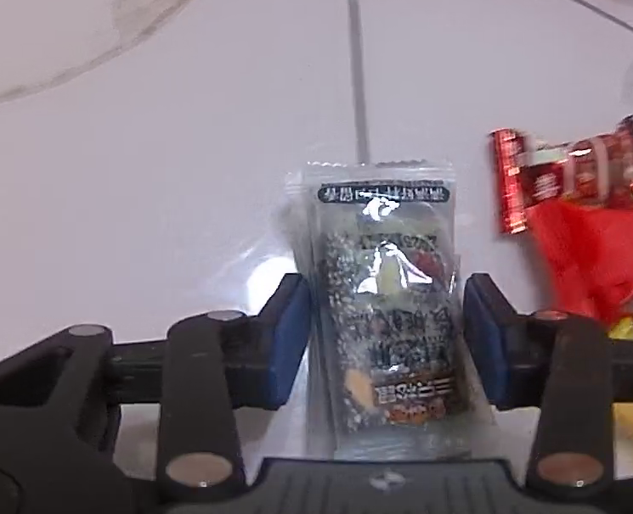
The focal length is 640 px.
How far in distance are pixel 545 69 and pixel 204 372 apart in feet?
0.592

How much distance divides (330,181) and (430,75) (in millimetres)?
71

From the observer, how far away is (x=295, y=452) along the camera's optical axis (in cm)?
17.0

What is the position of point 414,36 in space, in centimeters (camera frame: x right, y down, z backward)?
(3.4, -7.8, -21.3)

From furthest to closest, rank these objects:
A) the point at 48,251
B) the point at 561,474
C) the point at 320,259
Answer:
the point at 48,251 > the point at 320,259 > the point at 561,474

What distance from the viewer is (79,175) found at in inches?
7.44

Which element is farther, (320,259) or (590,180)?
(590,180)

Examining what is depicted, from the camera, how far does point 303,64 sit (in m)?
0.206

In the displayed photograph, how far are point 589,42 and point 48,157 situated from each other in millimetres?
202

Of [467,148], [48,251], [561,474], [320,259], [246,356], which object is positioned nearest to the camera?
[561,474]

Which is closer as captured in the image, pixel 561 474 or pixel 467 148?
pixel 561 474

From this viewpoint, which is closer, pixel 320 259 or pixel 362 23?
pixel 320 259

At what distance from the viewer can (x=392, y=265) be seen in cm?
15.3

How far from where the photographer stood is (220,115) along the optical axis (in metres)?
0.198

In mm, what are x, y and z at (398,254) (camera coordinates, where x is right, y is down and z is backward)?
(20, 0, -154)

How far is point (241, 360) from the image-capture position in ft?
0.347

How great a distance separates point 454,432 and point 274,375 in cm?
6.1

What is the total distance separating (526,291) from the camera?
0.189 m

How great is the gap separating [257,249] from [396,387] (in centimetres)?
6.3

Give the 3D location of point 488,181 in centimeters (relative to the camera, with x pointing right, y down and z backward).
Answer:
(5.6, -2.4, -19.9)

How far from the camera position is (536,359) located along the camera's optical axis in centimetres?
10.4

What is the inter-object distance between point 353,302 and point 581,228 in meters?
0.073

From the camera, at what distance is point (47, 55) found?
0.200 metres
